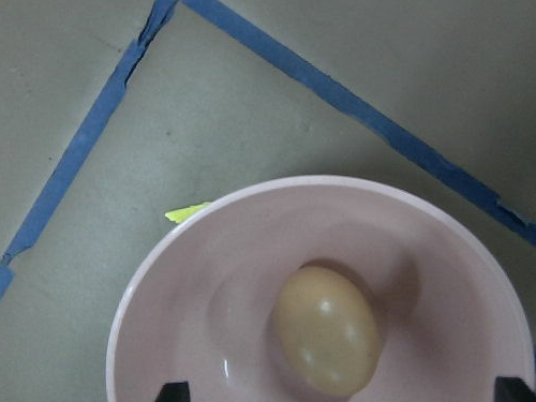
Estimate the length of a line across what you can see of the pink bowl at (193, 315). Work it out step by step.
Actual size ~ 14.0 cm
Edges: (114, 323), (525, 323)
Size in the image = 525 - 114 = 411 px
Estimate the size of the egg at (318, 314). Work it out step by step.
Actual size ~ 5.7 cm
Edges: (297, 270), (357, 392)
Size in the image = sqrt((357 - 297)**2 + (392 - 270)**2) = 136 px
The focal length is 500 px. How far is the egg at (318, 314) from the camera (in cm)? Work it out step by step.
Depth = focal length * actual size / size in the image = 500 * 5.7 / 136 = 21.0 cm
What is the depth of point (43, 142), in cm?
23.2
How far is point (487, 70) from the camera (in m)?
0.22
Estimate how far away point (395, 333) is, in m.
0.23
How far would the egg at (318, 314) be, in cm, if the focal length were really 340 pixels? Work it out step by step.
Depth = focal length * actual size / size in the image = 340 * 5.7 / 136 = 14.2 cm
